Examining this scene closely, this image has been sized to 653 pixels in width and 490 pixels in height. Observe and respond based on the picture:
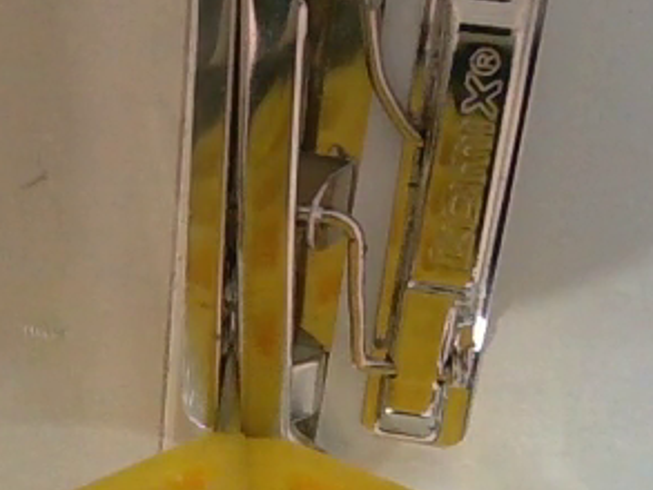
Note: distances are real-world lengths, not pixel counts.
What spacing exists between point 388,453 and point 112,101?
0.050 m

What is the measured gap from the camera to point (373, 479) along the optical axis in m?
0.083

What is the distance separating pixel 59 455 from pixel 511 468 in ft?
0.168

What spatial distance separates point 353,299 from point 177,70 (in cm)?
3.0

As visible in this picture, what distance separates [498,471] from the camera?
0.341 feet

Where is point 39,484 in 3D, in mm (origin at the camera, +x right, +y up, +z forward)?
(-33, -28, 102)

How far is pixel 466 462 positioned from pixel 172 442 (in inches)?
1.30

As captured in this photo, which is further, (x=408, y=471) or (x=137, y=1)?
(x=408, y=471)

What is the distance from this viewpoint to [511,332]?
3.81 inches

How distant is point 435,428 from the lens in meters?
0.101

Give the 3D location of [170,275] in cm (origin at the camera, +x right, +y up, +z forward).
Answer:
(-1.6, -0.3, 9.2)

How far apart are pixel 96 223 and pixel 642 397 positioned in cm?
6.2

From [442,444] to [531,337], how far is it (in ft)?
0.052

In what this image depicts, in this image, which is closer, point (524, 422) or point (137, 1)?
point (137, 1)

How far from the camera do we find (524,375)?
0.099 meters

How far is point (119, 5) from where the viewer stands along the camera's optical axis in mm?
80

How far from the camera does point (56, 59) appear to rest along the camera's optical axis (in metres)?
0.082

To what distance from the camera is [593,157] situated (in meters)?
0.089

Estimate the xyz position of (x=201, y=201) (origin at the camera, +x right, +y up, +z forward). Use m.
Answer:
(-0.013, 0.004, 0.087)

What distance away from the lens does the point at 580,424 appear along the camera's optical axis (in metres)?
0.102
